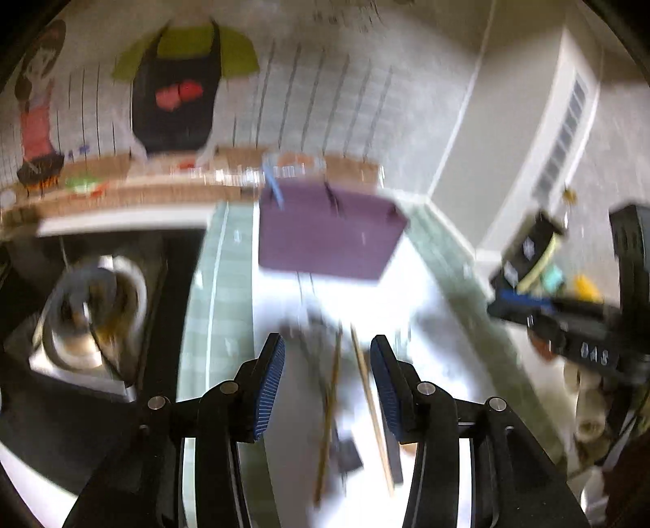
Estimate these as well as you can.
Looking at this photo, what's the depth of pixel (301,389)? 23.0 cm
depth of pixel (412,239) 49.3 cm
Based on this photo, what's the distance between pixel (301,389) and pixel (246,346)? 7.4 cm
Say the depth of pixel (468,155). 40.1 cm
